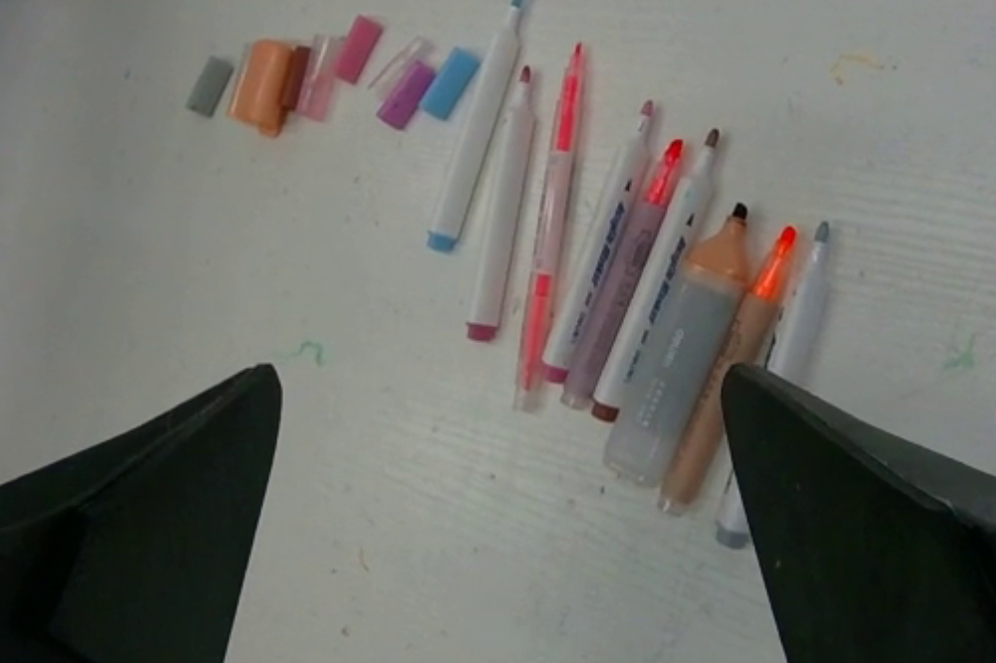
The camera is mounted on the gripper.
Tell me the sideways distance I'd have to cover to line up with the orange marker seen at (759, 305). About 8.6 centimetres to the right.
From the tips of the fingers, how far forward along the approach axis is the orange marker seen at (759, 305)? It's 7.2 centimetres.
